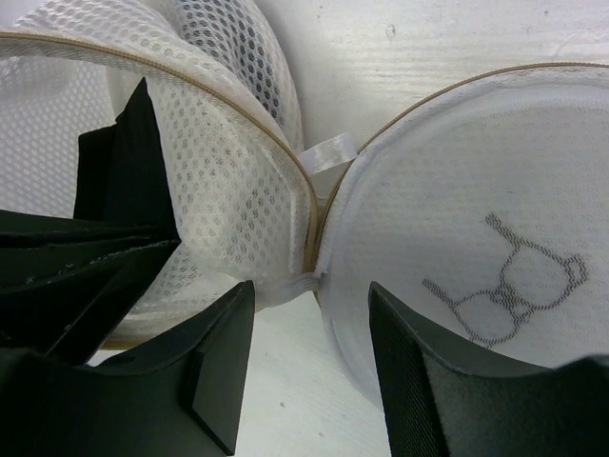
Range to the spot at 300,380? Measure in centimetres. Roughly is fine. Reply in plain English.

The spot at 300,380 lies at roughly 23 cm from the camera.

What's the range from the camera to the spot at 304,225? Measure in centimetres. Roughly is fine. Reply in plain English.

The distance between the lens and the spot at 304,225 is 16 cm.

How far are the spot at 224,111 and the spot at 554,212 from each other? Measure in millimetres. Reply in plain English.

The distance from the spot at 224,111 to the spot at 554,212 is 121 mm.

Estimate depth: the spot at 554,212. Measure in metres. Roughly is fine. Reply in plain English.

From the viewpoint of this photo, the spot at 554,212 is 0.13 m away.

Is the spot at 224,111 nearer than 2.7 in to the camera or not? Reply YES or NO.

NO

